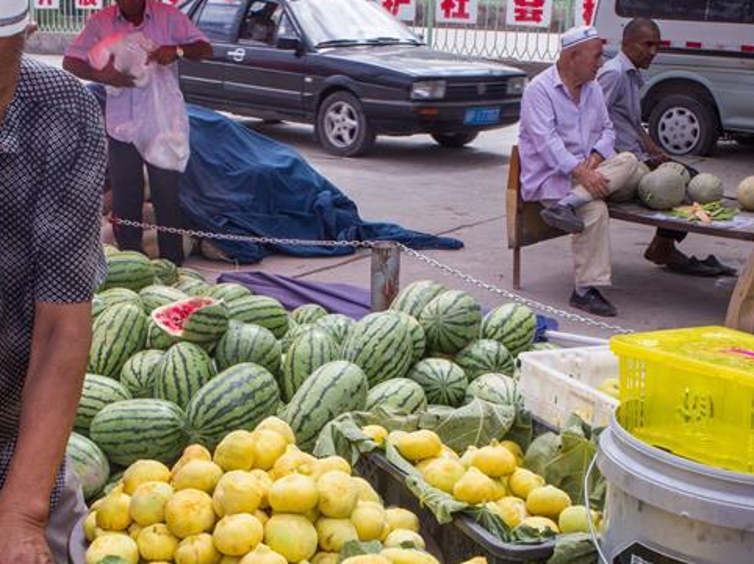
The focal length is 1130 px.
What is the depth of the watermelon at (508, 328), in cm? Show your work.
Endpoints: (480, 328), (537, 328)
Real size ≈ 25.7 cm
Size in pixels = 537 - 480 = 57 px
Distance from the camera = focal length × real size / size in pixels = 1130 × 25.7 / 57 = 509.5 cm
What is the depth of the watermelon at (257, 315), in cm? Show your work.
Endpoints: (225, 303), (288, 320)
Real size ≈ 30.4 cm
Size in pixels = √((288 - 225)² + (320 - 303)²) = 65 px
Distance from the camera = focal length × real size / size in pixels = 1130 × 30.4 / 65 = 528.5 cm
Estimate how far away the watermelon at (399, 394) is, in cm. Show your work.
Endpoints: (365, 397), (426, 397)
Real size ≈ 22.5 cm
Size in pixels = 426 - 365 = 61 px
Distance from the camera = focal length × real size / size in pixels = 1130 × 22.5 / 61 = 416.8 cm
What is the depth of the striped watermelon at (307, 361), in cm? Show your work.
Endpoints: (282, 383), (337, 336)
Real size ≈ 29.6 cm
Size in pixels = √((337 - 282)² + (383 - 336)²) = 72 px
Distance from the camera = focal length × real size / size in pixels = 1130 × 29.6 / 72 = 464.6 cm
